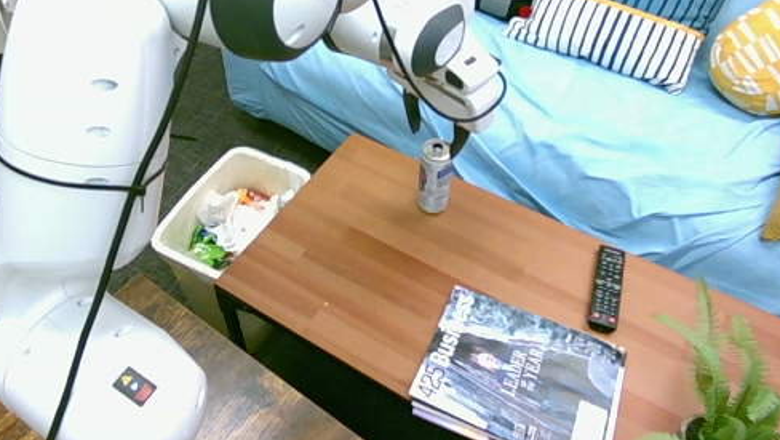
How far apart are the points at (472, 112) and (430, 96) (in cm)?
8.5
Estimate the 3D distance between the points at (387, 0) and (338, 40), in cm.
8.1
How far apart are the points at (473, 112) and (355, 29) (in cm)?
21.6
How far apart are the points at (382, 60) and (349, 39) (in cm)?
5.1
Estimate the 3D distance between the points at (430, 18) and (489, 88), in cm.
17.7
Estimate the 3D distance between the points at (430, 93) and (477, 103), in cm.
9.8
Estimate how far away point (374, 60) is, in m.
0.800
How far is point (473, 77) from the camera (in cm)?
85.3
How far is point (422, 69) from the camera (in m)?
0.774
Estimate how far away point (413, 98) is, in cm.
100.8
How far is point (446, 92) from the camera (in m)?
0.921
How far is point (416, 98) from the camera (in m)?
1.013
